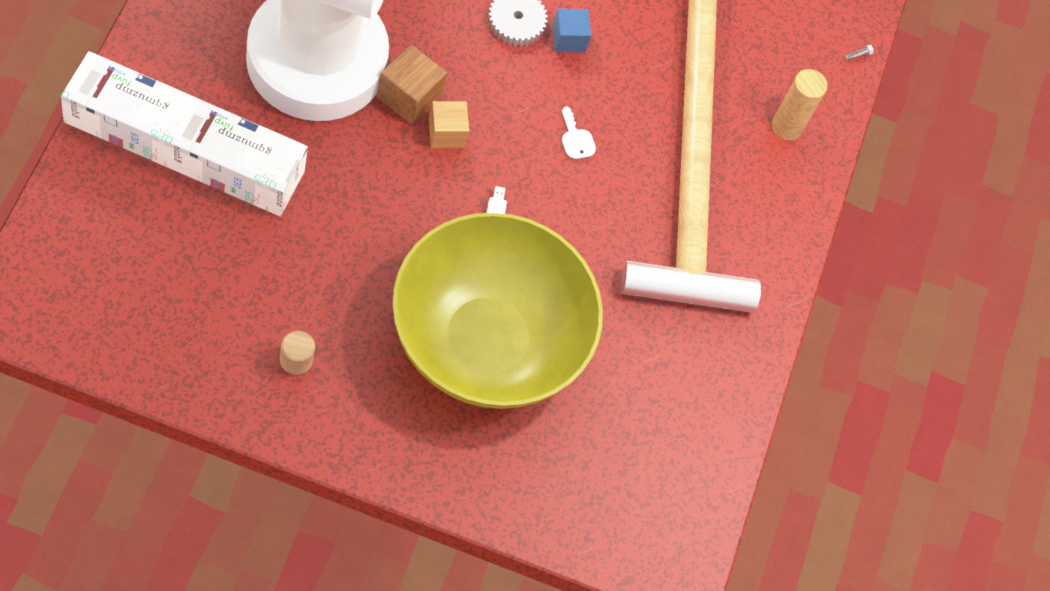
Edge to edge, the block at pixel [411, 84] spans 0.05 meters.
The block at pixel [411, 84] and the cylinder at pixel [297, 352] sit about 0.25 meters from each other.
